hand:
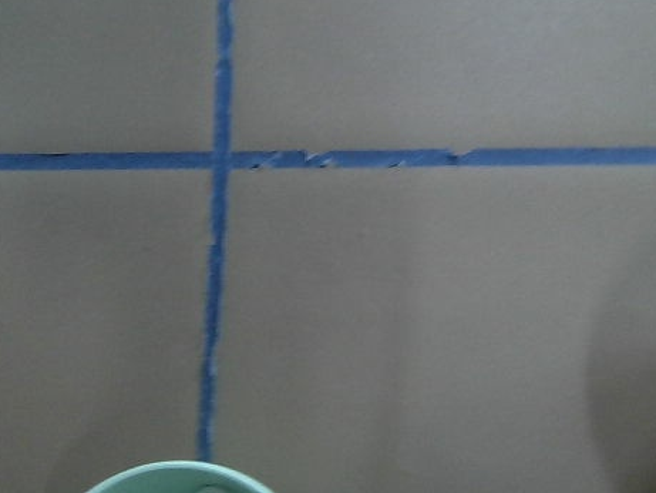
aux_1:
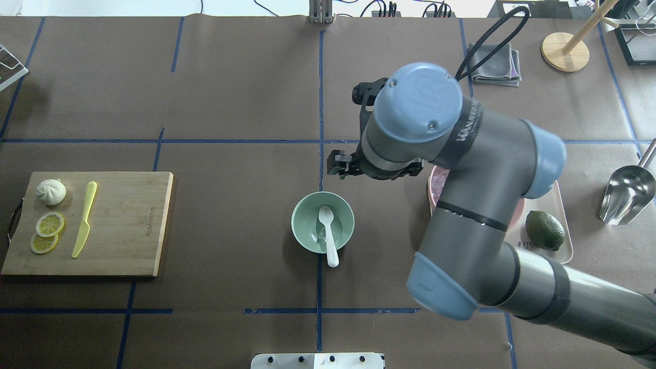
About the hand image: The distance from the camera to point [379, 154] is 0.366 metres.
